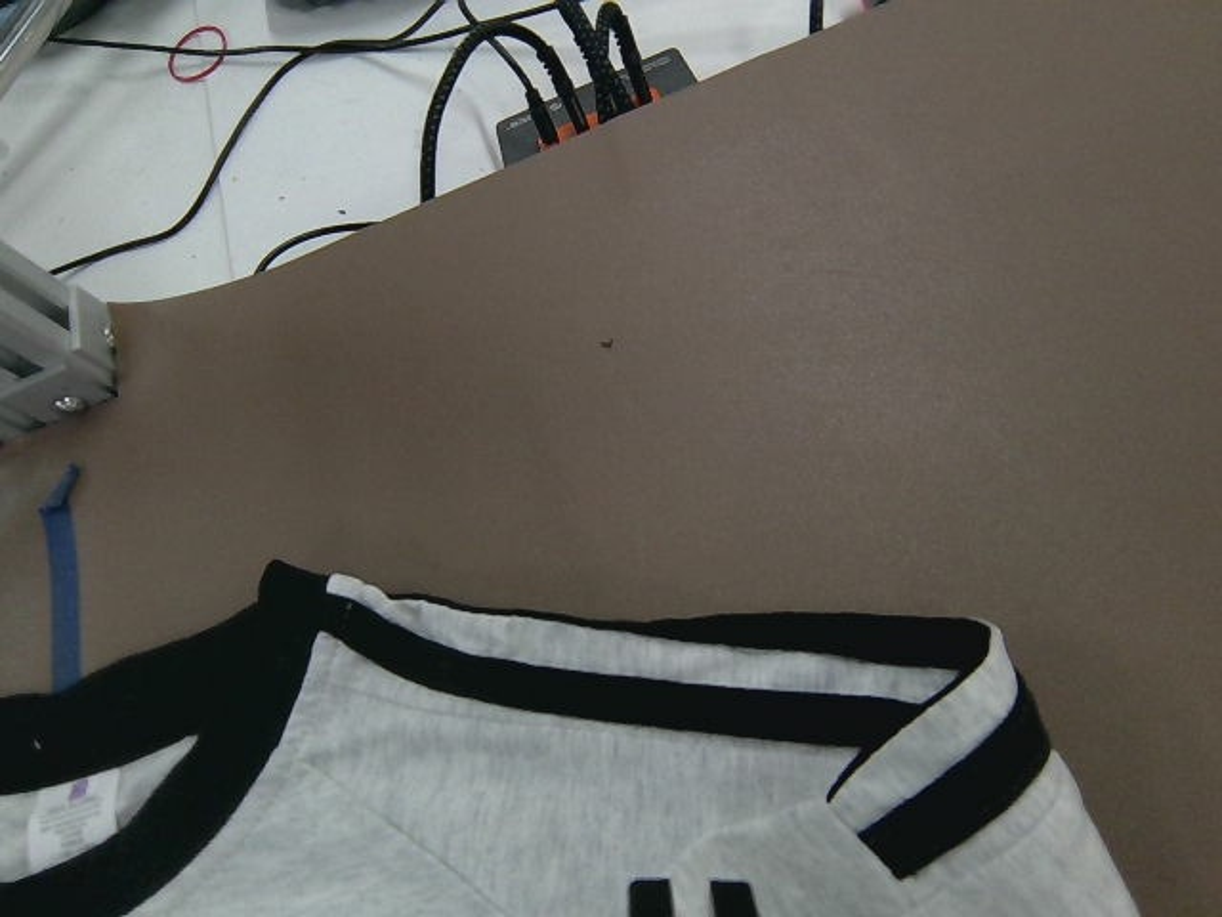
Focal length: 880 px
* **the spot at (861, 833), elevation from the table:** 0.02 m
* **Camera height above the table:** 0.22 m
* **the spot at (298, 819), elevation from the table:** 0.00 m
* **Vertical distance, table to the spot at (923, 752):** 0.03 m
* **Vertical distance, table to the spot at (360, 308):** 0.00 m
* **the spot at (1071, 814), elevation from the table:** 0.02 m
